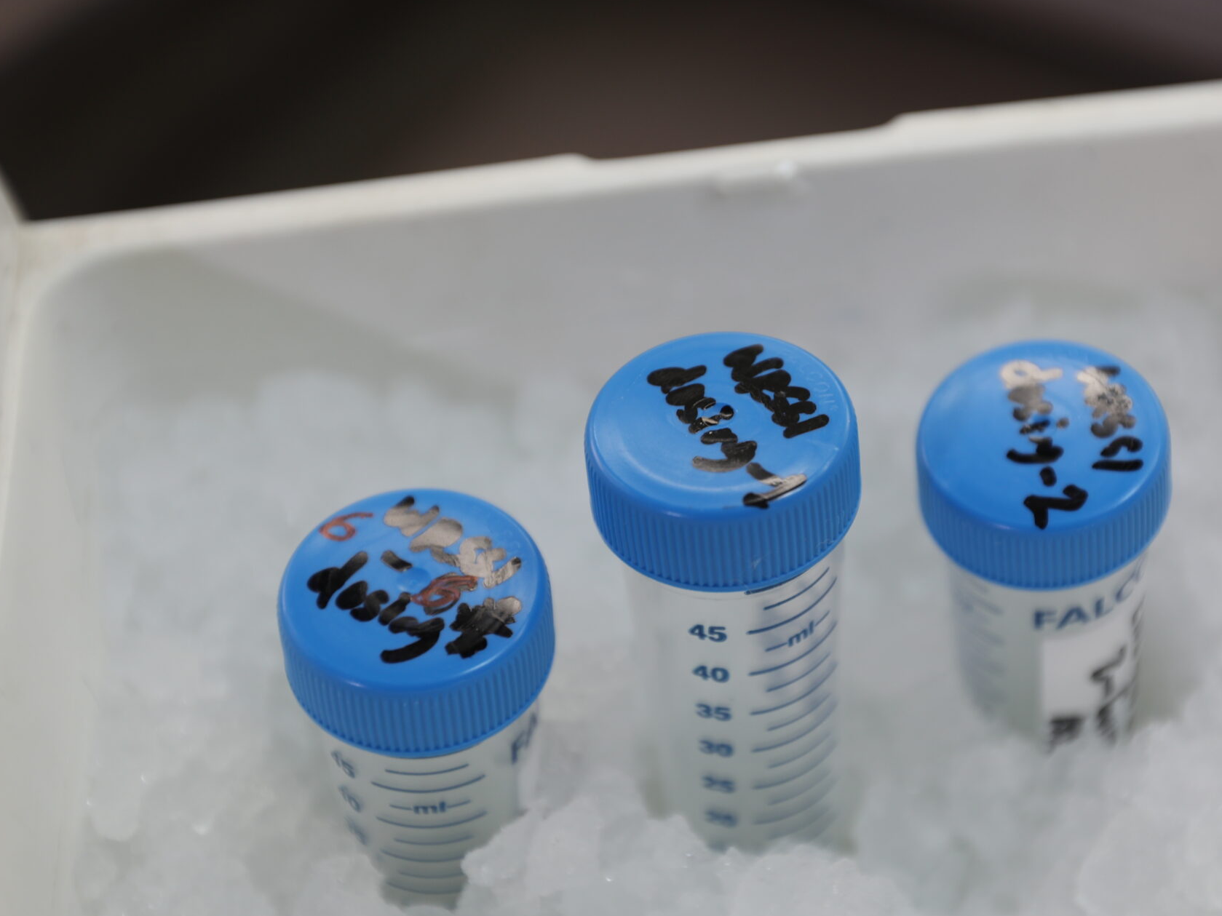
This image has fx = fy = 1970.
Looking at the blue screw cap @ (723,462), how wide is it, in millimetres? approx. 34 mm
Let me know whether the clear plastic tube body @ (746,702) exceeds 10 mm in width. Answer yes or no. yes
Say the depth of the clear plastic tube body @ (746,702). I need it in millimetres. approx. 268 mm
